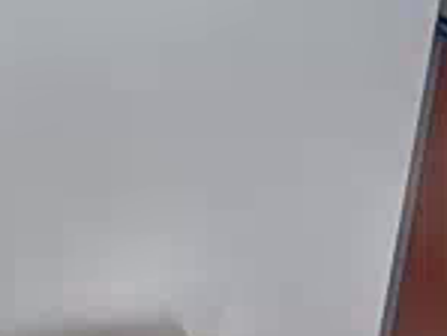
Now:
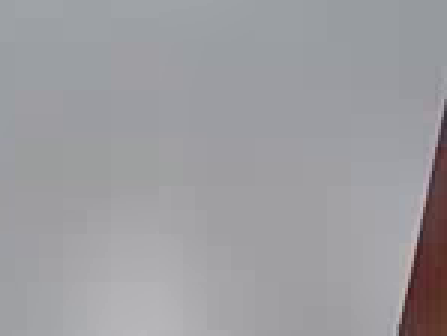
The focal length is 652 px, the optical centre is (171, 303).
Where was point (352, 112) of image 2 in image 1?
[320, 137]
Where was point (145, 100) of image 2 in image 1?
[104, 134]
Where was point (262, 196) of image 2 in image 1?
[229, 223]
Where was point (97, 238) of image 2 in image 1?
[58, 270]
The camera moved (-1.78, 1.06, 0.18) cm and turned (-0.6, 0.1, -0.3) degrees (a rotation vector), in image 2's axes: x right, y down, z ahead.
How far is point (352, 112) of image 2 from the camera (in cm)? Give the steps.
In image 1: (320, 137)
Lens distortion: small
With the camera's turn undone = (320, 137) rotated by (0.6, -0.1, 0.3) degrees = (320, 131)
Disparity in x = 320 − 352 = -32 px
Pixels from centre = 320 − 171 = 149 px
Depth = (focal length × move right − pixels from centre × move ahead) ÷ disparity = (652 × (-1.78) − 149 × 0.18) ÷ (-32) = (-1160.56 − 26.82) ÷ (-32) = -1187.38 ÷ (-32) = 37.1 cm
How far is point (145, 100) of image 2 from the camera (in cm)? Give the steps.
In image 1: (104, 134)
Lens distortion: small
With the camera's turn undone = (104, 134) rotated by (0.6, -0.1, 0.3) degrees = (104, 126)
Disparity in x = 104 − 145 = -41 px
Pixels from centre = 104 − 171 = -67 px
Depth = (focal length × move right − pixels from centre × move ahead) ÷ disparity = (652 × (-1.78) − (-67) × 0.18) ÷ (-41) = (-1160.56 − (-12.06)) ÷ (-41) = -1148.5 ÷ (-41) = 28.0 cm
